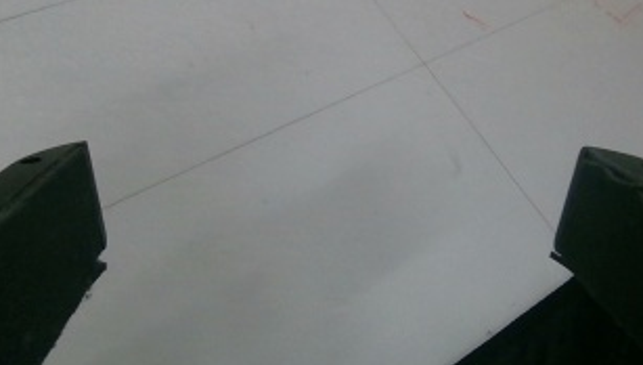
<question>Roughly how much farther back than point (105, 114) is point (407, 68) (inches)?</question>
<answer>1.4 inches.</answer>
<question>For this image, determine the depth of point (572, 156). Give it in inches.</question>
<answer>8.1 inches.</answer>
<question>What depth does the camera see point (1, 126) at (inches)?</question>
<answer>6.3 inches.</answer>
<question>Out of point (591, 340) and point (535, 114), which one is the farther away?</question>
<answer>Point (535, 114).</answer>
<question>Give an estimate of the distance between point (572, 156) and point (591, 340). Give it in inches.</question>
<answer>3.1 inches.</answer>
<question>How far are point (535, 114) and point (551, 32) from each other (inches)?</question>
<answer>2.1 inches.</answer>
